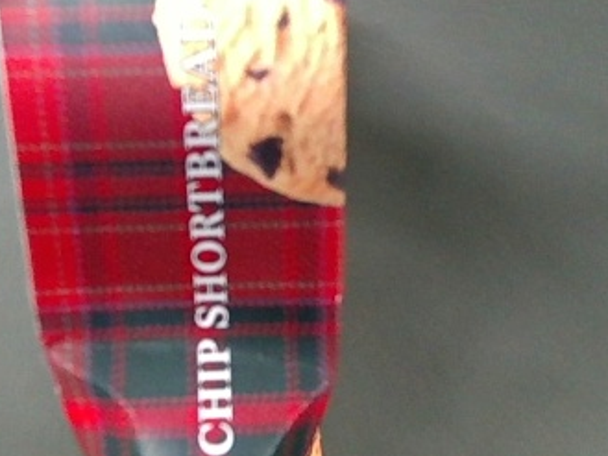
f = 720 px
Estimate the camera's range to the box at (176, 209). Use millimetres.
The camera is separated from the box at (176, 209) by 82 millimeters.
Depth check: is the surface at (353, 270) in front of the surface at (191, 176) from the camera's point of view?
no
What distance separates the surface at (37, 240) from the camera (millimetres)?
In camera coordinates, the surface at (37, 240) has a depth of 83 millimeters.
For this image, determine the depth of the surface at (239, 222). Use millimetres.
The camera sees the surface at (239, 222) at a depth of 83 millimeters.
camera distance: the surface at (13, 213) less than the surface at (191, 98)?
no
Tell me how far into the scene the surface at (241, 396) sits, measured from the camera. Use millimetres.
Looking through the camera, the surface at (241, 396) is about 87 millimeters away.
